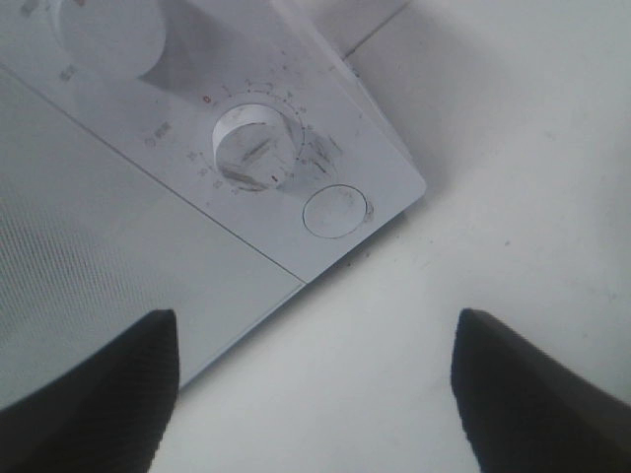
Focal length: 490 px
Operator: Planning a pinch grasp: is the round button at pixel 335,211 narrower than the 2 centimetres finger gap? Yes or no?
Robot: no
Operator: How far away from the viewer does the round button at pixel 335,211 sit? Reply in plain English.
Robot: The z-distance from the camera to the round button at pixel 335,211 is 26.4 centimetres.
